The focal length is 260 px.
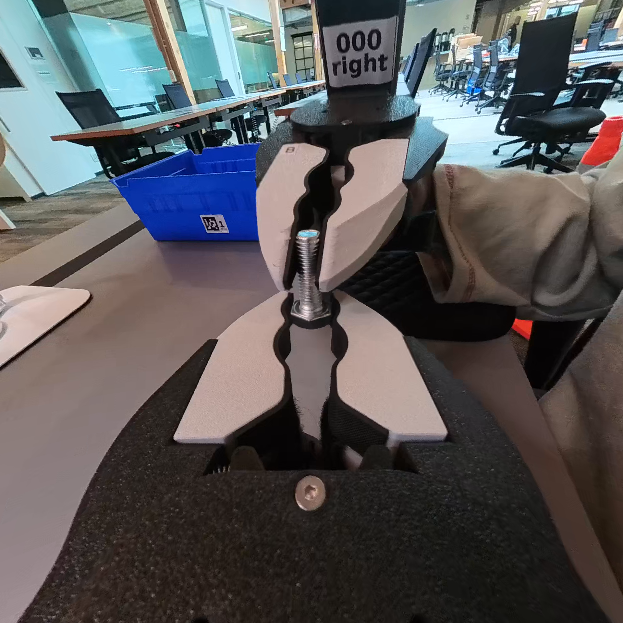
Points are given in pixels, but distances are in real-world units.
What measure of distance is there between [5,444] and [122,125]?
2.802 m

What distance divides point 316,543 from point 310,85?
642.8 centimetres

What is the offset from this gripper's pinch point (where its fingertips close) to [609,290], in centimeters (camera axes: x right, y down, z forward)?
(23.6, -0.8, 6.3)

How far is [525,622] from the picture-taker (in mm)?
36

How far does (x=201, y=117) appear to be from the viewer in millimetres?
2611

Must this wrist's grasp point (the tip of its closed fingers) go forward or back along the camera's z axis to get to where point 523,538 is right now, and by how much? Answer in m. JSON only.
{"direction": "back", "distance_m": 0.097}

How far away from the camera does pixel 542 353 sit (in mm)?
371

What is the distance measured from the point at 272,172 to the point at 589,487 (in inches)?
9.49

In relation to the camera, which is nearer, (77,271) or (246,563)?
(246,563)

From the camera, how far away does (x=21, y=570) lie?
0.141 m

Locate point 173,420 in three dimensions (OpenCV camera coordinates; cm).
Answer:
(-3.6, 2.8, 6.8)

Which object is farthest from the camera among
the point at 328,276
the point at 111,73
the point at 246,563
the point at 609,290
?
the point at 111,73

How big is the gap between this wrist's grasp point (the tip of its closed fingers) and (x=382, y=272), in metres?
0.151

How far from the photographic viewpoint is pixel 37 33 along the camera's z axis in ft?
11.505

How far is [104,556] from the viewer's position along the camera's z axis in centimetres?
4.3

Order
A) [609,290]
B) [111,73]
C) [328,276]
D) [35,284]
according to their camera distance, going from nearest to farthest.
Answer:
[328,276], [609,290], [35,284], [111,73]

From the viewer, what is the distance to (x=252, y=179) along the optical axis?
0.336 m

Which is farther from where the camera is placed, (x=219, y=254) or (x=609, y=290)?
(x=219, y=254)

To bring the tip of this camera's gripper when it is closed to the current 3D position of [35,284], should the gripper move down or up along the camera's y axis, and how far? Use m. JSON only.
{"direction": "up", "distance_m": 0.032}

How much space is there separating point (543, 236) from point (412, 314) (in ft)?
0.346

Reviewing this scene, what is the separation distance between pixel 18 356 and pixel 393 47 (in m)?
0.417

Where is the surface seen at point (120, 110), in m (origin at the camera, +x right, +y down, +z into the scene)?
(-3.139, -3.316, 4.304)

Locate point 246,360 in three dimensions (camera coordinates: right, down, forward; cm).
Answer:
(-2.1, 1.6, 8.6)

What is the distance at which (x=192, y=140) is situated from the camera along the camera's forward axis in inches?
111.55

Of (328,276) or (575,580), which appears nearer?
(575,580)

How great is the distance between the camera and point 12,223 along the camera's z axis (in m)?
3.012

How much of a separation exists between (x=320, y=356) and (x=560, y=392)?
0.594 ft
